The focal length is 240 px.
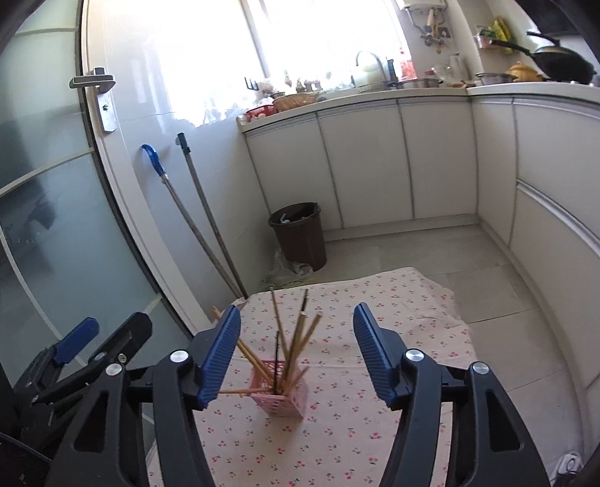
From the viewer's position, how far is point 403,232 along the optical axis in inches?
49.76

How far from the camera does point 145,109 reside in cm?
53.9

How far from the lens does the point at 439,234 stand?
3.780 ft

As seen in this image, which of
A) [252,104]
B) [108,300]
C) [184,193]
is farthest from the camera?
[252,104]

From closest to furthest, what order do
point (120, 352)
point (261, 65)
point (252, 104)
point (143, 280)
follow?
point (120, 352)
point (143, 280)
point (252, 104)
point (261, 65)

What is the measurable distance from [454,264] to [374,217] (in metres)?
0.498

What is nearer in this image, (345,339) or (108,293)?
(108,293)

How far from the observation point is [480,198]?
99.0 centimetres

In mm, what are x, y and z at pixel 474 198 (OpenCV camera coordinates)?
(955, -252, 1029)

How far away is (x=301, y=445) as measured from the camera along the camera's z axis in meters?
0.286

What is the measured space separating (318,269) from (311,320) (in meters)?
0.639

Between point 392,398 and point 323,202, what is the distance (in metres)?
1.233

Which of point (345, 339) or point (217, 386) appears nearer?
point (217, 386)

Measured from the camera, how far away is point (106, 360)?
7.6 cm

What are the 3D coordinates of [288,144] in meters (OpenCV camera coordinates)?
(-0.059, -0.504, 1.137)

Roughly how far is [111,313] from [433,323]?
654 millimetres

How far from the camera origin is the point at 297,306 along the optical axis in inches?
23.62

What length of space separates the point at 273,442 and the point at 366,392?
18.5 centimetres

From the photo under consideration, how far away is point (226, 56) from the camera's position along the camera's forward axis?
1.012 meters

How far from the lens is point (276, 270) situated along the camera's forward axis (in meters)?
1.166

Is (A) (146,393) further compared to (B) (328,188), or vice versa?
(B) (328,188)

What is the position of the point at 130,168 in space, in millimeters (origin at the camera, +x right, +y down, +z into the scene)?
(-370, -167, 406)

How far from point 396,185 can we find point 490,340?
849 mm
